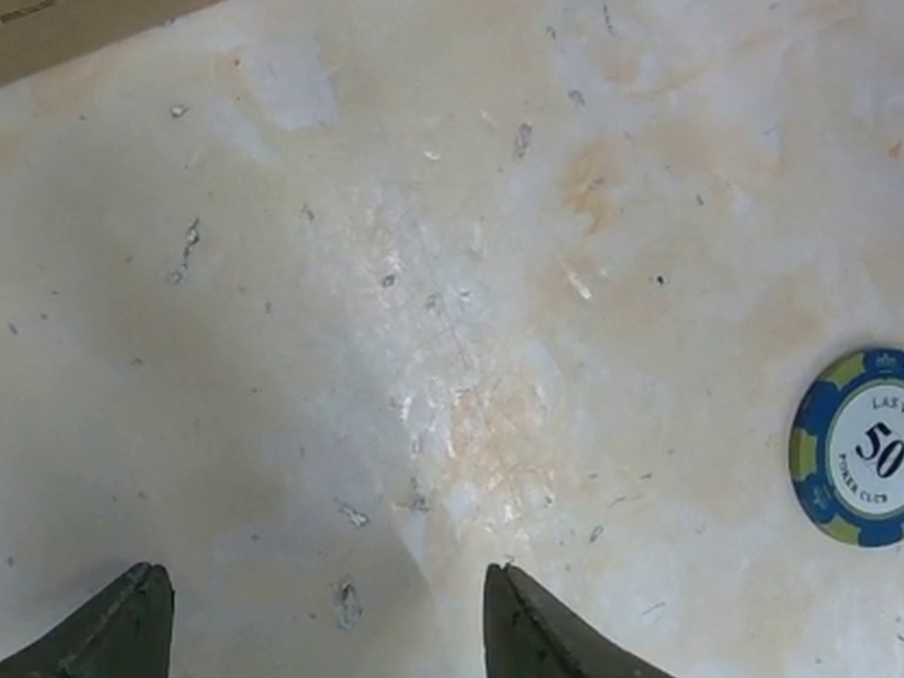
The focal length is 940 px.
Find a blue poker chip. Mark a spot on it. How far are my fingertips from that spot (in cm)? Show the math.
Where the fingertips would meet: pixel (324, 591), depth ≈ 14.9 cm
Blue poker chip: pixel (876, 437), depth ≈ 18.9 cm
Forward = object depth − fingertip depth = 18.9 − 14.9 = 4.0 cm
Right of the fingertips ≈ 11.2 cm
Down from the fingertips ≈ -2.6 cm
Distance = √(forward² + right² + down²) = √(4.0² + 11.2² + (-2.6)²) = 12.2 cm
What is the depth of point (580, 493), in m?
0.173
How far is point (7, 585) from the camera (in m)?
0.148
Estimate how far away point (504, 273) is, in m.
0.165
